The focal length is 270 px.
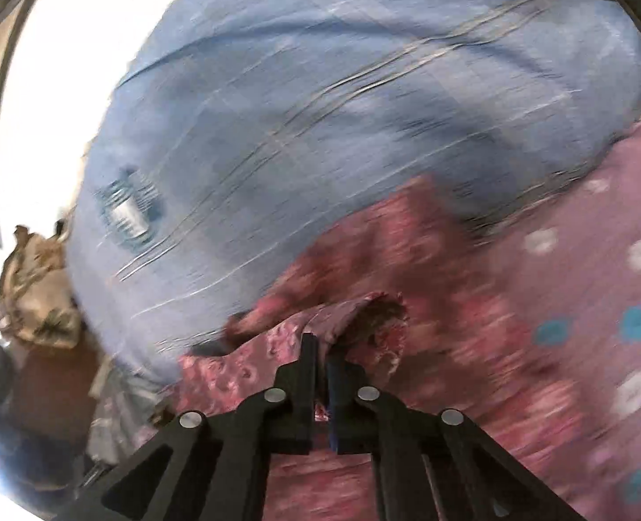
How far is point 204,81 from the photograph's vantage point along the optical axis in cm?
22.2

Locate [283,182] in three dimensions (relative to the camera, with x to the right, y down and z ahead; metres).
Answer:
(-0.035, -0.076, 0.255)

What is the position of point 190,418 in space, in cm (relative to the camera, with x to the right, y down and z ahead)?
(-3.7, 4.5, 6.2)

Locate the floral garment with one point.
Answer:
[354, 315]

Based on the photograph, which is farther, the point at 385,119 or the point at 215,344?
the point at 215,344

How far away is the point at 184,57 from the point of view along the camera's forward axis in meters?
0.21

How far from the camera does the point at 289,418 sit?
0.238ft

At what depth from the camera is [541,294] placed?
5.30 inches

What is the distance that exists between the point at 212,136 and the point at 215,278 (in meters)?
0.18

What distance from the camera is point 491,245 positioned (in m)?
0.19

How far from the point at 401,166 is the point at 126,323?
0.57 metres

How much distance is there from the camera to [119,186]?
0.31 meters

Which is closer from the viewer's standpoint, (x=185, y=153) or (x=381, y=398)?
(x=381, y=398)

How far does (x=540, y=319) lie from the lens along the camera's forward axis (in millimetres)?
126

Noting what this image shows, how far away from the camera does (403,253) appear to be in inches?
8.24

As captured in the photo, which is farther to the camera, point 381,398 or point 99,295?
point 99,295

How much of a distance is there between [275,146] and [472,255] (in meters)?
0.20

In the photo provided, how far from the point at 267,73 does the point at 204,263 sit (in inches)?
9.25
